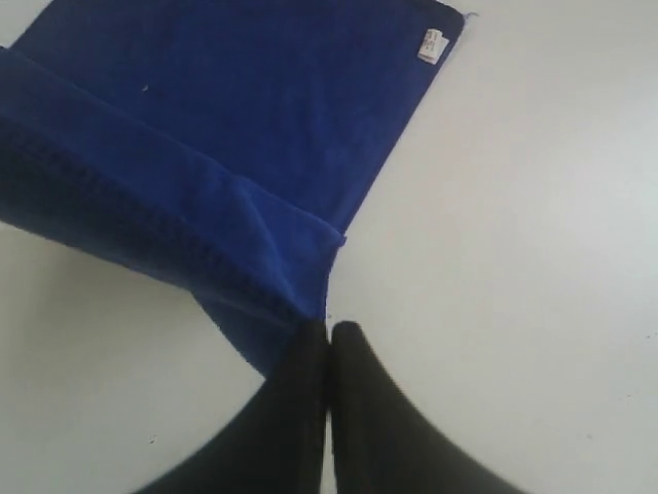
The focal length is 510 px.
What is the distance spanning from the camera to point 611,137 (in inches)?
17.23

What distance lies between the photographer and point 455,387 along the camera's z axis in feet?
1.24

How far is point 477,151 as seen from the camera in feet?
1.38

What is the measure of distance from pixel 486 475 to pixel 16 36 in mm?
456

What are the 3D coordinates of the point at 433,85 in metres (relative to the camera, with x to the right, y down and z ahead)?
(0.089, -0.118, 0.430)

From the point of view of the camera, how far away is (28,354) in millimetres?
349

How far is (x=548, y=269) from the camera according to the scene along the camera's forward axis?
1.332 feet

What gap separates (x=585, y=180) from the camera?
1.400 feet

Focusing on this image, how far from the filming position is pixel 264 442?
0.229 feet

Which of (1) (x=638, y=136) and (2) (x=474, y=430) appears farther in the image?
(1) (x=638, y=136)

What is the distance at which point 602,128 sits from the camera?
0.44 metres

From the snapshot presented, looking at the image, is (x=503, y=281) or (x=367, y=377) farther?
(x=503, y=281)

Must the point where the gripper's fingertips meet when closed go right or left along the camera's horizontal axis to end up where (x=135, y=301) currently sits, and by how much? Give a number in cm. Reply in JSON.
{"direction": "left", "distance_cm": 13.7}

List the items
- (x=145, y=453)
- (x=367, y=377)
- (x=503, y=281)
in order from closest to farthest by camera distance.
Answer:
(x=367, y=377) < (x=145, y=453) < (x=503, y=281)

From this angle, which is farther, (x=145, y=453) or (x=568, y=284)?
(x=568, y=284)

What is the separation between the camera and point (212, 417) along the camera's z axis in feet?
1.15

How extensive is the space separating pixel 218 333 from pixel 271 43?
9.25 inches

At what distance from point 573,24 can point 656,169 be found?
0.482ft

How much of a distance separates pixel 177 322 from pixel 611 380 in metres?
0.33

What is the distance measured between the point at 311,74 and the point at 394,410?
1.211ft

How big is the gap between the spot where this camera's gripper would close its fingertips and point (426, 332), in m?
0.28

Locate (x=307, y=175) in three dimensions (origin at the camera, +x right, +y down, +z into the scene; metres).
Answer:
(-0.016, -0.039, 0.395)

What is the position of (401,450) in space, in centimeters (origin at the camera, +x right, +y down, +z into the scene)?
(1.0, 3.0, 6.8)

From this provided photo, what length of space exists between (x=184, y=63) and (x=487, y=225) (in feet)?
0.90

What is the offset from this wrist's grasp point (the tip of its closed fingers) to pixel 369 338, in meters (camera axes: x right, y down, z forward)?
(0.032, 0.052, 0.257)

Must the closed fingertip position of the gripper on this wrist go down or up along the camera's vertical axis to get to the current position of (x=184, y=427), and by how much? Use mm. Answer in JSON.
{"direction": "down", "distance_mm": 106}

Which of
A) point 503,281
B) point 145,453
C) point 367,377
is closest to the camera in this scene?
point 367,377
